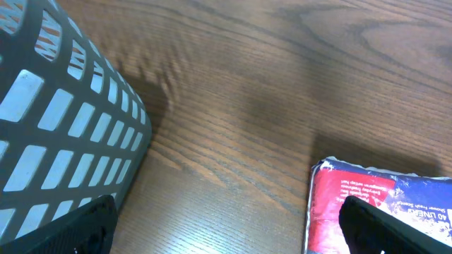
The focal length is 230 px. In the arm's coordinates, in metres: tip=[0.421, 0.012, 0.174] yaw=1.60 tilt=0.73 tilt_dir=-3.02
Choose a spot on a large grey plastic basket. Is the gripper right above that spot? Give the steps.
Large grey plastic basket: pixel (75, 123)
Going straight down, the gripper lands at: (238, 197)
Error right in the image ≈ -0.104 m
Error up in the image ≈ 0.049 m
Image right, in the arm's axes = (cos(yaw), sin(yaw)) = (cos(1.60), sin(1.60)) = (-0.029, 1.000)
Image up, in the arm's axes = (-sin(yaw), cos(yaw)) = (-1.000, -0.029)
Move = error right × image right + error up × image up = -0.104 × (-0.029, 1.000) + 0.049 × (-1.000, -0.029) = (-0.046, -0.105) m
New position = tip + move = (0.421, 0.012) + (-0.046, -0.105) = (0.375, -0.093) m
Distance to move = √((-0.046)² + (-0.105)²) = 0.115 m
Lined up (within 0.02 m)? 0.115 ≥ 0.02, so no
